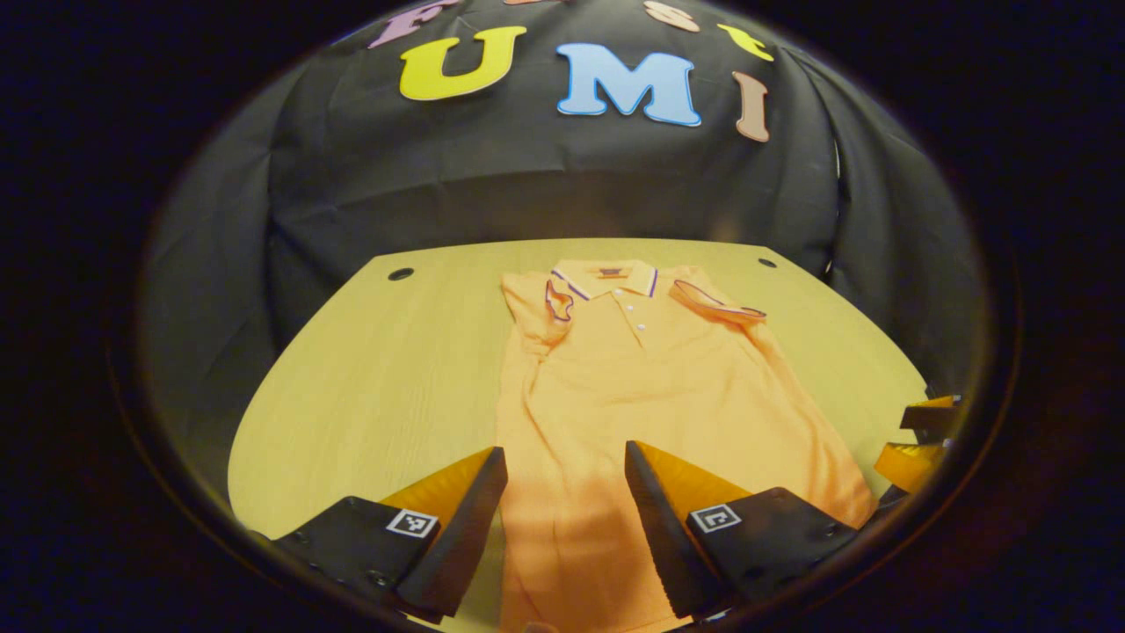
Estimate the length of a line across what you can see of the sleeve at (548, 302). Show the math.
Real size ~ 8.4 cm
Edge pixels: (513, 317), (569, 294)
Size in pixels = sqrt((569 - 513)**2 + (317 - 294)**2) = 61 px
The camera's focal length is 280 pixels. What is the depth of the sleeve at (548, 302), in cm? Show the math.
Distance from the camera = focal length * real size / size in pixels = 280 * 8.4 / 61 = 38.6 cm
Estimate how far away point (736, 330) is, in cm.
34.9
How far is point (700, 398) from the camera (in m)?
0.26
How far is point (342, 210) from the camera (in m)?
0.58
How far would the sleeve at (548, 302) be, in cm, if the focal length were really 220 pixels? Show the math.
Distance from the camera = focal length * real size / size in pixels = 220 * 8.4 / 61 = 30.3 cm
